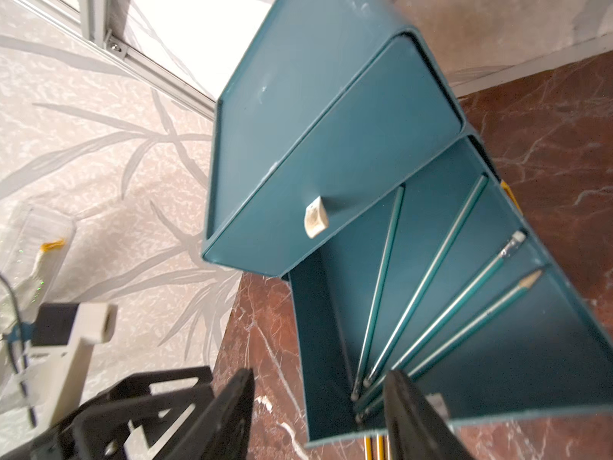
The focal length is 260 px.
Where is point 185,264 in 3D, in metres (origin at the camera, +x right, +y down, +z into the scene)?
(-0.283, 0.076, 0.623)

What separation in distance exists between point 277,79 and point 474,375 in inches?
9.54

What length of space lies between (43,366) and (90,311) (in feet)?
0.143

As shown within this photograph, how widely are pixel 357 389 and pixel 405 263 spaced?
11.5 cm

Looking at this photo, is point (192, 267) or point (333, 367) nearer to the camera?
point (333, 367)

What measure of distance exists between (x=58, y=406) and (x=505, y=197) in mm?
344

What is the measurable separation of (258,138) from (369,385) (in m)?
0.212

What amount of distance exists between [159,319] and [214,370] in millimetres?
166

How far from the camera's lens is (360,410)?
0.740 feet

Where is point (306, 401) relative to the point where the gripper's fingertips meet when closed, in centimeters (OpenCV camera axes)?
(-0.5, 7.4, 10.7)

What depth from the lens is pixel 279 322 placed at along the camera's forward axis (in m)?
0.469

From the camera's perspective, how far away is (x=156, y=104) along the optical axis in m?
0.569

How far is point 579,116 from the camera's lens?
8.86 inches

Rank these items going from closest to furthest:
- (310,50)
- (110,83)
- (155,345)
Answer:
(310,50), (110,83), (155,345)

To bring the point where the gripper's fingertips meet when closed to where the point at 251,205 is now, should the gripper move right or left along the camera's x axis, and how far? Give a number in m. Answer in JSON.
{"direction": "left", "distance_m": 0.040}

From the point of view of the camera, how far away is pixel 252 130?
0.665ft

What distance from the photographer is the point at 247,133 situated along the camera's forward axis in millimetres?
209

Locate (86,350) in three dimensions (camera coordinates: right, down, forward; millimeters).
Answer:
(-179, 92, 218)

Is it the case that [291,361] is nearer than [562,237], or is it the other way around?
[562,237]

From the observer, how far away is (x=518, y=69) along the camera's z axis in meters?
0.280

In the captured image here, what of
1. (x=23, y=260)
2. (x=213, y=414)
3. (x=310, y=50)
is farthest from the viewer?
(x=23, y=260)

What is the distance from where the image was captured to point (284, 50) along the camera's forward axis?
7.90 inches

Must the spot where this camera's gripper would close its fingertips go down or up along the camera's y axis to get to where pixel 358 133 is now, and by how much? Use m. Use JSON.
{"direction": "up", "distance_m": 0.100}

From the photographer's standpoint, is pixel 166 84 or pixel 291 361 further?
pixel 166 84

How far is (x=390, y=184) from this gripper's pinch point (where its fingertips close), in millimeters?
117

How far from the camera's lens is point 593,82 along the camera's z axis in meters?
0.225

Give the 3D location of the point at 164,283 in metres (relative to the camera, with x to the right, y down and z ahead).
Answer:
(-0.320, 0.113, 0.600)
